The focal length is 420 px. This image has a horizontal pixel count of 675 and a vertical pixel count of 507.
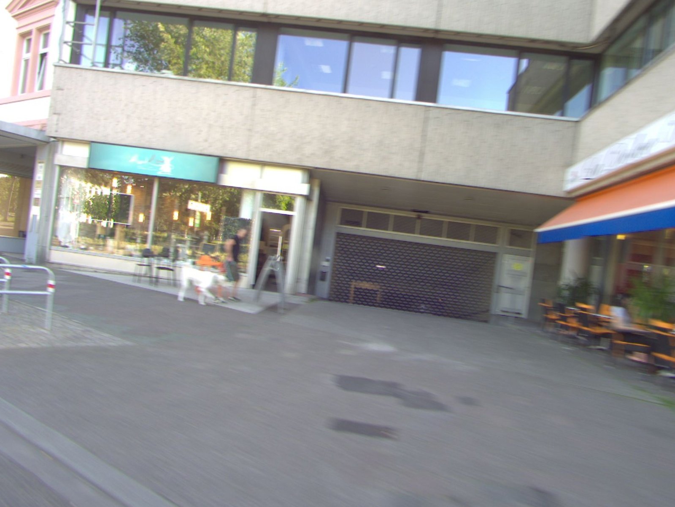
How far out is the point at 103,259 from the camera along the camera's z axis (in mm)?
12468

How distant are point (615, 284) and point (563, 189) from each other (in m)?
2.90

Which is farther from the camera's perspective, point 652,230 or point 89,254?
point 89,254

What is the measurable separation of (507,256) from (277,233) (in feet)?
31.0

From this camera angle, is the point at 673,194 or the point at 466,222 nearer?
the point at 673,194

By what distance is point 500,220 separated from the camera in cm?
1376

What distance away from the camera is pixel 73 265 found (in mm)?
12584

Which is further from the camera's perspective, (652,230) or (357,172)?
(357,172)

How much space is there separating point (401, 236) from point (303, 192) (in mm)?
4206

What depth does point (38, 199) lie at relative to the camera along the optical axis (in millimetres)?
13267

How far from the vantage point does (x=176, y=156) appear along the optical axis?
11919 mm

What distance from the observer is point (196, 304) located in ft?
29.7

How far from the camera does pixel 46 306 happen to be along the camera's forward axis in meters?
7.75

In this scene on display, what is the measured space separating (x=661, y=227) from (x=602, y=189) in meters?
4.16

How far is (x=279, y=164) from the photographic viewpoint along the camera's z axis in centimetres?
1161

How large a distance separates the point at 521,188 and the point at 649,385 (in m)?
6.07

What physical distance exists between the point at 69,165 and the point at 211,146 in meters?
4.28

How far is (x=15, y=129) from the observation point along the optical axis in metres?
12.4

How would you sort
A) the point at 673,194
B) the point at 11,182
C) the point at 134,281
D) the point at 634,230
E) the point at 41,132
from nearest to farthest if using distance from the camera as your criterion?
the point at 673,194 < the point at 634,230 < the point at 134,281 < the point at 41,132 < the point at 11,182

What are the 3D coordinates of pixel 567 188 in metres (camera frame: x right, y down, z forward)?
(5.98, -1.62, 10.56)

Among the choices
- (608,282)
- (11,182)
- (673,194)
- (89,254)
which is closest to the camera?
(673,194)

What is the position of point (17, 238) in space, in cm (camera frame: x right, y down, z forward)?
(-1183, -53, 1616)

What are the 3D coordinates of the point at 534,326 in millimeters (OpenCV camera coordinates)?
(5689, 2013, 11635)
